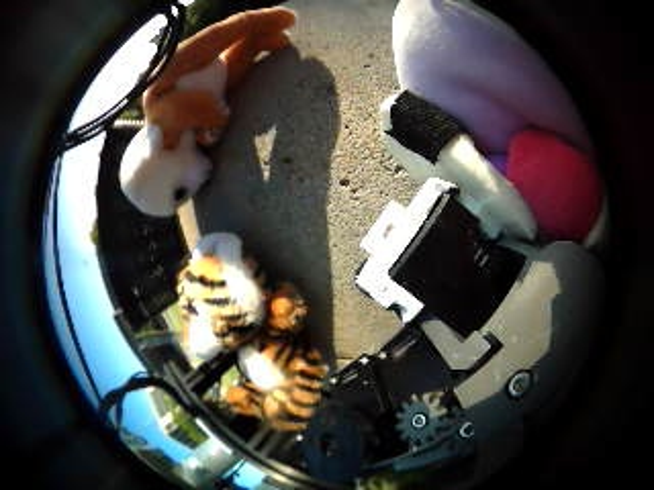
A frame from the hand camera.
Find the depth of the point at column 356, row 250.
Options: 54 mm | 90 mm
90 mm
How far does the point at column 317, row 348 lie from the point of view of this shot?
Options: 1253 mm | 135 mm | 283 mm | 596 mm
135 mm
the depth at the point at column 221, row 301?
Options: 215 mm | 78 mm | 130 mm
78 mm
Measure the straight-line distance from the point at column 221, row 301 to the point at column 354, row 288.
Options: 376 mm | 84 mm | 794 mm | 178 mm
84 mm
